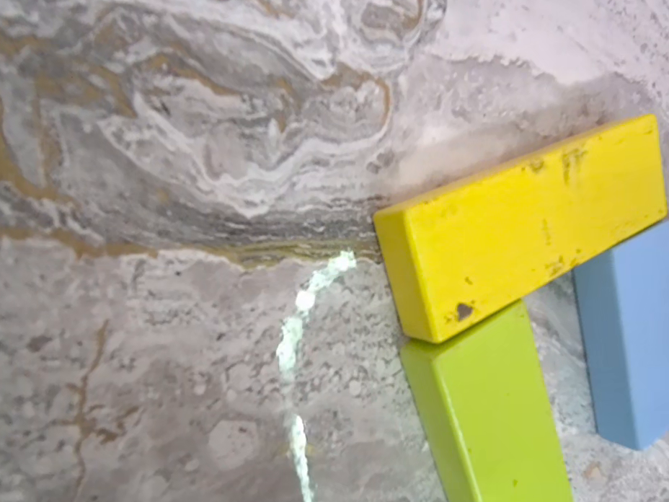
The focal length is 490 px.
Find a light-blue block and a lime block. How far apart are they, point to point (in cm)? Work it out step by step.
Light-blue block: pixel (631, 332), depth ≈ 13.9 cm
Lime block: pixel (492, 436), depth ≈ 11.6 cm
Offset across the image ≈ 5.1 cm
Depth offset = 13.9 - 11.6 = 2.3 cm
Total distance = √(offset across the image² + depth offset²) = √(5.1² + 2.3²) = 5.6 cm
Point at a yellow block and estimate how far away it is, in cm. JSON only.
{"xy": [523, 223], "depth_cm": 11.5}
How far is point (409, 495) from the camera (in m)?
0.125
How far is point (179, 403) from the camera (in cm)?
9.5
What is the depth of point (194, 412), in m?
0.097
